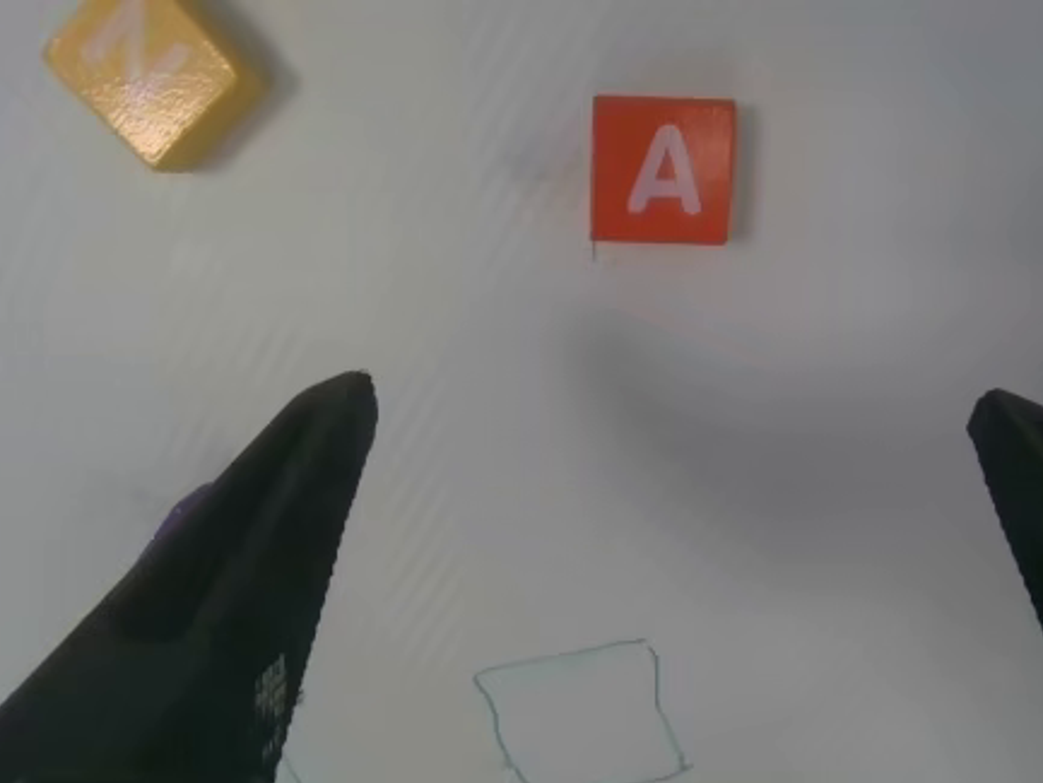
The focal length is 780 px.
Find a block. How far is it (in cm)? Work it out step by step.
Position in the image: (661, 155)
Endpoints: (660, 243), (665, 101)
Span in pixels = √((665 − 660)² + (243 − 101)²) = 142 px
Actual span ≈ 2.9 cm
Distance from the camera = focal length × actual span ÷ span in pixels = 780 × 2.9 ÷ 142 = 15.9 cm
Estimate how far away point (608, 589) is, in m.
0.211
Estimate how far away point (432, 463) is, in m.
0.200
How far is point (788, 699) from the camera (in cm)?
22.2
